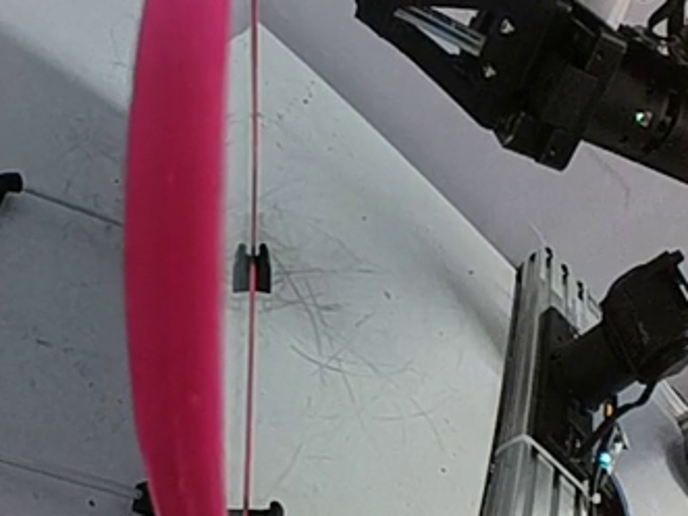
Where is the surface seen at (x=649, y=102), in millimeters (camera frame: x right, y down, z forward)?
(142, -68, 302)

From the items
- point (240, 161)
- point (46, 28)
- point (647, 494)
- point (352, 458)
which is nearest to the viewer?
point (352, 458)

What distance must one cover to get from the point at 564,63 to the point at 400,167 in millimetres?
429

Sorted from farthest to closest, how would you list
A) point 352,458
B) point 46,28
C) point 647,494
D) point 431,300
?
point 647,494, point 431,300, point 46,28, point 352,458

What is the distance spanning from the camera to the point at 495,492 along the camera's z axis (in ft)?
1.577

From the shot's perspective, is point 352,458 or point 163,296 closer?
point 163,296

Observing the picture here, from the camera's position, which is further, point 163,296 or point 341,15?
point 341,15

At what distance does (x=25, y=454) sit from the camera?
0.268 metres

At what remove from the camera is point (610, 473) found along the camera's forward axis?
58.8cm

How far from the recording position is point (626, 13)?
29.2 centimetres

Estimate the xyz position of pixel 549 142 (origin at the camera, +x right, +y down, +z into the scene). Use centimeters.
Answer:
(8.7, -4.7, 28.8)

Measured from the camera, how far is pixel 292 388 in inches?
16.04

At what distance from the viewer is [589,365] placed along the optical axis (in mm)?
593

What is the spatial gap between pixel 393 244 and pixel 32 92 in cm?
31.8

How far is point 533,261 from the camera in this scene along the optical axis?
0.757 meters

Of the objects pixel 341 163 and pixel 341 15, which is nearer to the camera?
pixel 341 163

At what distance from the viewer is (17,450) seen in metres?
0.267

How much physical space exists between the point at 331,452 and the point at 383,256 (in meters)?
0.211

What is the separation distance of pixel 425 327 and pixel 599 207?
29.8 centimetres

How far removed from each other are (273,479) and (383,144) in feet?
1.415

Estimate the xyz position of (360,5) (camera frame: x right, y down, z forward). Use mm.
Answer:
(9, -108, 292)

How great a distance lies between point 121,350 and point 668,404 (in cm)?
73.8

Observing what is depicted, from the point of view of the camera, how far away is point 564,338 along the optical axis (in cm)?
67.0
